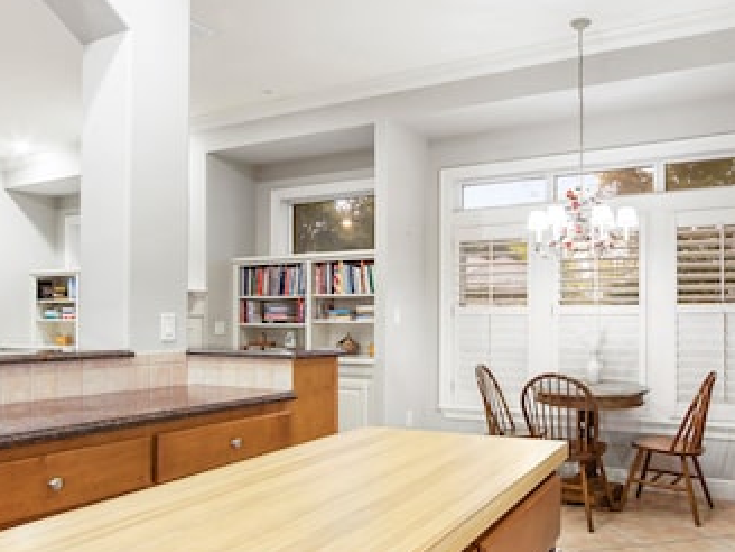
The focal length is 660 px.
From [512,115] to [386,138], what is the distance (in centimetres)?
91

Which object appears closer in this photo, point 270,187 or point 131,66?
point 131,66

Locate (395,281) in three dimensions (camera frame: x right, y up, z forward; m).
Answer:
(0.22, -0.05, 4.84)

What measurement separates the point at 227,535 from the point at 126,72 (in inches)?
90.0

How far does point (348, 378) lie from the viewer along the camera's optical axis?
4.96 meters

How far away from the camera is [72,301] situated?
23.9ft

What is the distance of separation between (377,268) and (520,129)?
153cm

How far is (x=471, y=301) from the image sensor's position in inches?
201

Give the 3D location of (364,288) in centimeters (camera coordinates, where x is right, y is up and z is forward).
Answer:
(-2, -10, 516)

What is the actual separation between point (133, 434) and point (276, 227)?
170 inches

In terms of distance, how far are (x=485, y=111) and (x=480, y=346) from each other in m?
1.75

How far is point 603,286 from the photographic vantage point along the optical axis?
180 inches

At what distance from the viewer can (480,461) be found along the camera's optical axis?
1.27 metres

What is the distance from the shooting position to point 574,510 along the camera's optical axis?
3931mm

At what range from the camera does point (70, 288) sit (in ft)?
23.9

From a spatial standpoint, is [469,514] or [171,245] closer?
[469,514]

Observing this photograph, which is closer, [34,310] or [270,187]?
[270,187]

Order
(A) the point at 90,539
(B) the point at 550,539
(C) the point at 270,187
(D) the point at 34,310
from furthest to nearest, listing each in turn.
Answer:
(D) the point at 34,310
(C) the point at 270,187
(B) the point at 550,539
(A) the point at 90,539

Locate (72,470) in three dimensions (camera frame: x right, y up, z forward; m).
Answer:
(-0.77, -0.51, 1.76)

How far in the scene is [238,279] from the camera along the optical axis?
5.91 meters

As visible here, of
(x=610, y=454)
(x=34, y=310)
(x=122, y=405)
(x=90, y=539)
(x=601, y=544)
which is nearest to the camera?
(x=90, y=539)

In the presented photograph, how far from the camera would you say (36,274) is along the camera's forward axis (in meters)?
7.38

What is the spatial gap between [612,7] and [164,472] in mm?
3360
